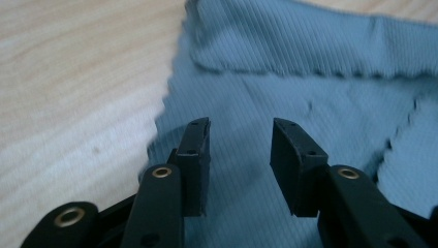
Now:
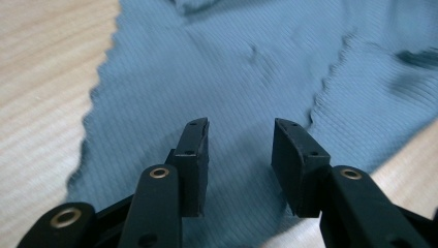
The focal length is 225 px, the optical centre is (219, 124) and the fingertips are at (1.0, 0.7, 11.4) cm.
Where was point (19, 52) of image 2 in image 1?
[77, 96]
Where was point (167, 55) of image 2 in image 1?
[222, 105]
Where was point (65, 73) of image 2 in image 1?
[123, 122]
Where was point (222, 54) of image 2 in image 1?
[277, 108]
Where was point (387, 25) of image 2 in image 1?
out of view
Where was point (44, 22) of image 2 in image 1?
[101, 63]
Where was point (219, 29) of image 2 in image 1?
[276, 83]
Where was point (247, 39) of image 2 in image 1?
[303, 92]
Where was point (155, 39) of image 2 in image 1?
[211, 87]
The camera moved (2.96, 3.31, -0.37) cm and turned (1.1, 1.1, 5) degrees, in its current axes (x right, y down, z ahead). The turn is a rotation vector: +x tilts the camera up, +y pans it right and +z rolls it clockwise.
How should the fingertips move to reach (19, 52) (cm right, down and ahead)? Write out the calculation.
Same point in image 1: (77, 96)
Lens distortion: small
Without the rotation = (77, 96) rotated by (-1.1, -1.1, -5) degrees = (69, 113)
Disparity in y = 113 − 52 = 61 px
Pixels from centre = 113 − 124 = -11 px
Depth = (focal length × move down − pixels from centre × move ahead) / disparity = (225 × 3.31 − (-11) × (-0.37)) / 61 = (744.75 − 4.07) / 61 = 740.68 / 61 = 12.1 cm
Right of the camera = (x − centre x) × depth / focal length = (19 − 219) × 12.1 / 225 = -10.8 cm
Down from the camera = (y − centre y) × depth / focal length = (52 − 124) × 12.1 / 225 = -3.9 cm
Offset = (right, down, depth) − fingertips = (-10.8, -3.9, 12.1) − (1.0, 0.7, 11.4) = (-11.8, -4.6, 0.7) cm
Between the fingers? no
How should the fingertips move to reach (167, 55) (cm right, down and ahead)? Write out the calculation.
Same point in image 1: (222, 105)
Lens distortion: small
Without the rotation = (222, 105) rotated by (-1.1, -1.1, -5) degrees = (216, 109)
Disparity in y = 109 − 55 = 54 px
Pixels from centre = 109 − 124 = -15 px
Depth = (focal length × move down − pixels from centre × move ahead) / disparity = (225 × 3.31 − (-15) × (-0.37)) / 54 = (744.75 − 5.55) / 54 = 739.2 / 54 = 13.7 cm
Right of the camera = (x − centre x) × depth / focal length = (167 − 219) × 13.7 / 225 = -3.2 cm
Down from the camera = (y − centre y) × depth / focal length = (55 − 124) × 13.7 / 225 = -4.2 cm
Offset = (right, down, depth) − fingertips = (-3.2, -4.2, 13.7) − (1.0, 0.7, 11.4) = (-4.2, -4.9, 2.3) cm
Between the fingers? no
